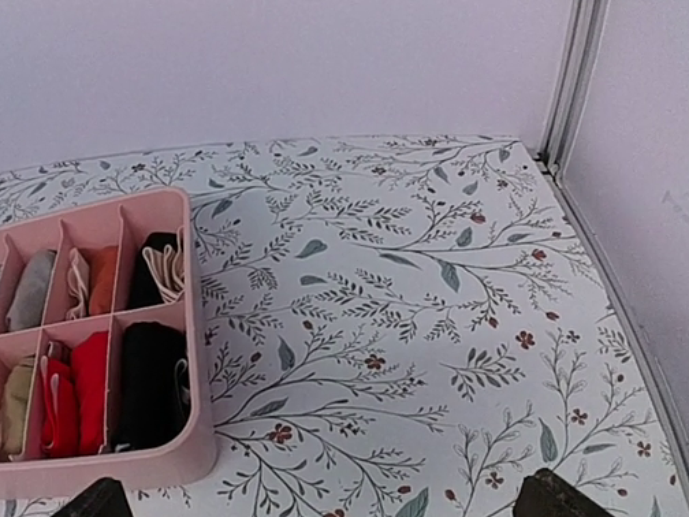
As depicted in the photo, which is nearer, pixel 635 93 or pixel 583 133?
pixel 635 93

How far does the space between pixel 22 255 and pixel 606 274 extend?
0.59 meters

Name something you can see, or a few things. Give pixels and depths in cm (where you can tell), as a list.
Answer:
- plain black roll (148, 383): 26.7 cm
- beige band (159, 266)
- pink tray (43, 469): 20.6 cm

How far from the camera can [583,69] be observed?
488 millimetres

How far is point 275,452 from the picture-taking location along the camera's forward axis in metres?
0.30

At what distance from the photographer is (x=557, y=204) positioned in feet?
1.59

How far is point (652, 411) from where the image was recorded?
1.012ft

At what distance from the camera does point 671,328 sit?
14.54 inches

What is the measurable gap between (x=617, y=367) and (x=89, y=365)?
16.16 inches

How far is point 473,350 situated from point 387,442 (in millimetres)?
104

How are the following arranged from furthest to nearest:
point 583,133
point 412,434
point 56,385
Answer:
1. point 583,133
2. point 412,434
3. point 56,385

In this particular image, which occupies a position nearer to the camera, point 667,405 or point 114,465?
point 114,465

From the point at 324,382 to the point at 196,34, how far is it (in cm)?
39.6

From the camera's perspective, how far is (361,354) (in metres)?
0.36

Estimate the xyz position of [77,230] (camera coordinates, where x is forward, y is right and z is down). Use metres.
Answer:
(0.364, -0.235, -0.026)

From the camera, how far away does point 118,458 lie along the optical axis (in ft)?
0.69

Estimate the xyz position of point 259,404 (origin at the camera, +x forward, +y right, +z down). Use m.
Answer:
(0.325, -0.062, 0.106)

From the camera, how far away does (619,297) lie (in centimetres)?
43.4
